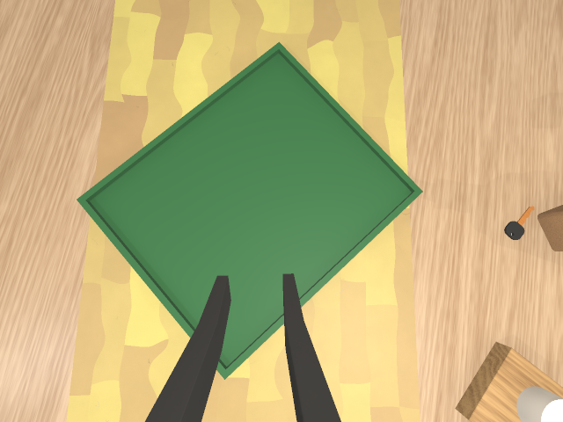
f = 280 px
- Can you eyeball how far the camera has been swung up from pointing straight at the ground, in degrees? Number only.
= 8
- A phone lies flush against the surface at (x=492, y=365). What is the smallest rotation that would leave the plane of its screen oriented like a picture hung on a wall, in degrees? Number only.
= 0
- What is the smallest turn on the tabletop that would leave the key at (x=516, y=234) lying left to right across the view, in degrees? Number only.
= 47
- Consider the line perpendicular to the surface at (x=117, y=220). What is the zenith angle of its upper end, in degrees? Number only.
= 0
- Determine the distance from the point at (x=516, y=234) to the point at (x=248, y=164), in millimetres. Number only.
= 341
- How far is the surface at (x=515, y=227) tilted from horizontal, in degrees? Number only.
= 1
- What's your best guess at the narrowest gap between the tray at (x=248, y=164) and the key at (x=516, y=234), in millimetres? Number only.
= 115
